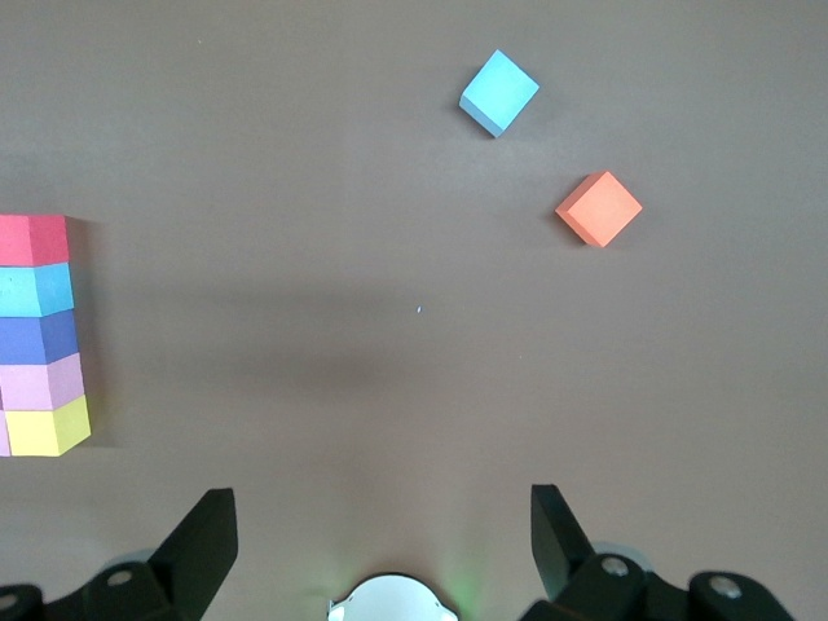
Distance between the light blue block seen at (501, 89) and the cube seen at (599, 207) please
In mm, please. 168mm
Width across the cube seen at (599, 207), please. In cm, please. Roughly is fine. 7cm
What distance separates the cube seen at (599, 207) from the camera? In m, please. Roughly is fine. 0.56m
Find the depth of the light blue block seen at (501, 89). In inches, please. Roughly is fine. 21in
